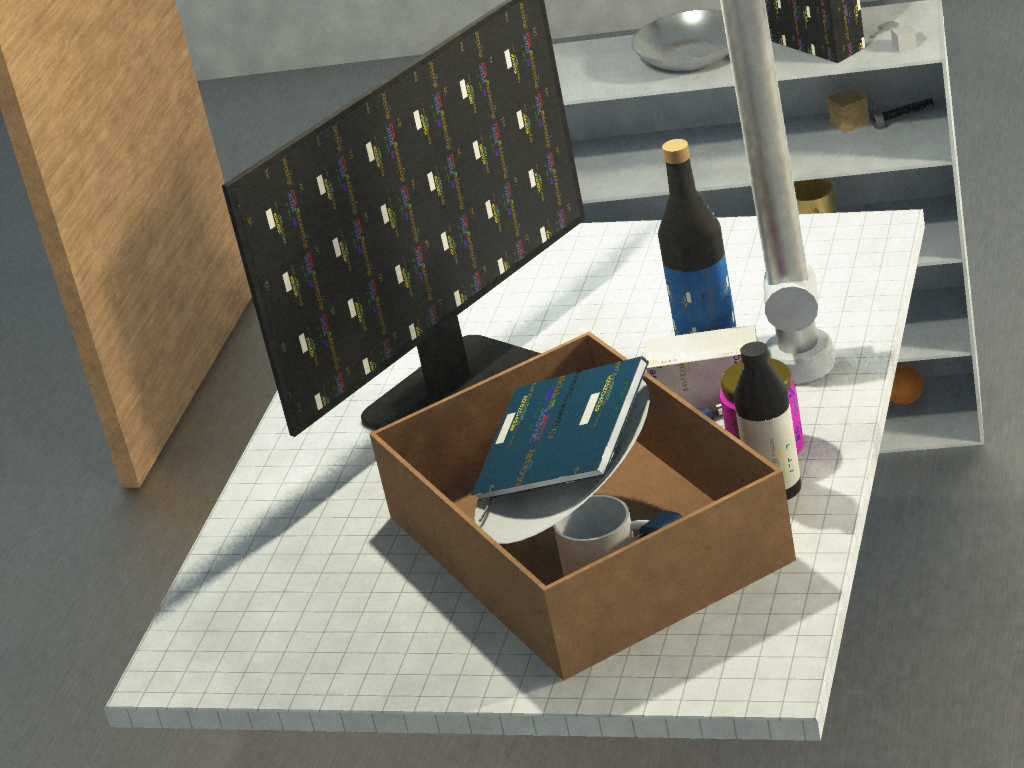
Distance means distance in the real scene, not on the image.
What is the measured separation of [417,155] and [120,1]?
153.9cm

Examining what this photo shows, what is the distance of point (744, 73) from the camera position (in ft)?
9.511

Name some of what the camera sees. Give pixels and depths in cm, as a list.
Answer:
- book (561,429): 284.4 cm
- bottle (692,252): 305.9 cm

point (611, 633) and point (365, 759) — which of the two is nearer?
point (611, 633)

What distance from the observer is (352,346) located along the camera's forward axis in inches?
119.67

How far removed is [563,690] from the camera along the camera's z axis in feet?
8.844

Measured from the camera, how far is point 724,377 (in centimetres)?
295.0

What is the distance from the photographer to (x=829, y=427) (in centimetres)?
301.3

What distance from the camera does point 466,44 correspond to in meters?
3.065

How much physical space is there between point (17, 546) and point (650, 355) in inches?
65.75

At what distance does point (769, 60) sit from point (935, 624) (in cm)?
117.2

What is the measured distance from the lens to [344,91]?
5668mm

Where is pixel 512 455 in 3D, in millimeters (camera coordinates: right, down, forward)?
(1, 80, 2890)

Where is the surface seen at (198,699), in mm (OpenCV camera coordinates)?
(-340, 342, 2795)

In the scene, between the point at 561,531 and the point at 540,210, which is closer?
the point at 561,531

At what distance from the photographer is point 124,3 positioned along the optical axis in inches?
174.87

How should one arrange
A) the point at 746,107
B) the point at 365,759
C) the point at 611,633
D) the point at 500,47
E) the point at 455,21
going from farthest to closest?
1. the point at 455,21
2. the point at 365,759
3. the point at 500,47
4. the point at 746,107
5. the point at 611,633

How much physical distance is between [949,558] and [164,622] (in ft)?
4.687
